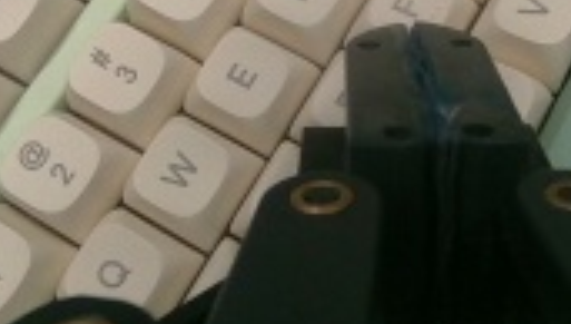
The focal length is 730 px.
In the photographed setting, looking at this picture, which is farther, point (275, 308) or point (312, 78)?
point (312, 78)

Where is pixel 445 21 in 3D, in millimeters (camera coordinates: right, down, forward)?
(27, -24, 119)

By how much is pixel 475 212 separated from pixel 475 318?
0.014 metres

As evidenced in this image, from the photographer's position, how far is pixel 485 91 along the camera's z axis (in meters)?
0.088

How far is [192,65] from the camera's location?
12.8 cm

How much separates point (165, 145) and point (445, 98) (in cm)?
5.2

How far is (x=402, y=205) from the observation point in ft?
0.271

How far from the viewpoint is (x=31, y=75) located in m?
0.134

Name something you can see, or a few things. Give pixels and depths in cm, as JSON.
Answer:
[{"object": "keys", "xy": [248, 85], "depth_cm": 12.2}]

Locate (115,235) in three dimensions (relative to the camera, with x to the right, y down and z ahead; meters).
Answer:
(-0.026, 0.011, 0.119)

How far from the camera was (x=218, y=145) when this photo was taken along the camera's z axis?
4.73 inches

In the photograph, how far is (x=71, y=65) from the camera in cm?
12.6

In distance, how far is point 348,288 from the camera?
0.064m

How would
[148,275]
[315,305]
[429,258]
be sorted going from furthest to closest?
1. [148,275]
2. [429,258]
3. [315,305]

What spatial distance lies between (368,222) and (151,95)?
6.2 centimetres

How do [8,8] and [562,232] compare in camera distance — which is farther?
[8,8]

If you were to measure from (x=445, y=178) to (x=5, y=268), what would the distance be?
0.073 metres

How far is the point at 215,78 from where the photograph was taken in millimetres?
123
